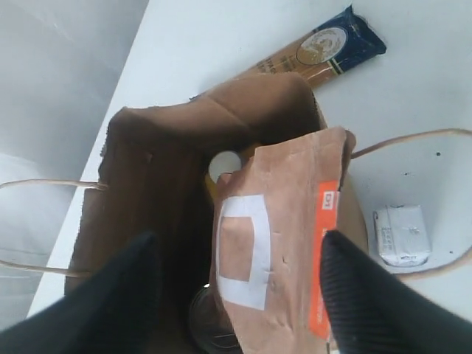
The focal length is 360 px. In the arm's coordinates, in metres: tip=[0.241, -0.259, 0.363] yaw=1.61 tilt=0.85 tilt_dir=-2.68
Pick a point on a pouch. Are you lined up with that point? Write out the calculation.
Pouch: at (284, 273)
Where the gripper would land, going straight down: (303, 277)
Gap right in the image ≈ -0.015 m
Gap up in the image ≈ 0.004 m
Image right, in the arm's axes = (cos(yaw), sin(yaw)) = (cos(1.61), sin(1.61)) = (-0.039, 0.999)
Image up, in the arm's axes = (-sin(yaw), cos(yaw)) = (-0.999, -0.039)
Move = gap right * image right + gap up * image up = -0.015 * (-0.039, 0.999) + 0.004 * (-0.999, -0.039) = (-0.003, -0.015) m
Target = tip + move = (0.241, -0.259) + (-0.003, -0.015) = (0.238, -0.274) m
Length of the move = sqrt((-0.003)^2 + (-0.015)^2) = 0.015 m
Lined up (within 0.02 m)? 0.015 < 0.02, so yes
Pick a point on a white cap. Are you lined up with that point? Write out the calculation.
White cap: at (223, 164)
Where the gripper would land, going straight down: (303, 277)
Gap right in the image ≈ -0.104 m
Gap up in the image ≈ 0.120 m
Image right, in the arm's axes = (cos(yaw), sin(yaw)) = (cos(1.61), sin(1.61)) = (-0.039, 0.999)
Image up, in the arm's axes = (-sin(yaw), cos(yaw)) = (-0.999, -0.039)
Move = gap right * image right + gap up * image up = -0.104 * (-0.039, 0.999) + 0.120 * (-0.999, -0.039) = (-0.116, -0.109) m
Target = tip + move = (0.241, -0.259) + (-0.116, -0.109) = (0.125, -0.368) m
Length of the move = sqrt((-0.116)^2 + (-0.109)^2) = 0.159 m
Lined up (within 0.02 m)? 0.159 >= 0.02, so no
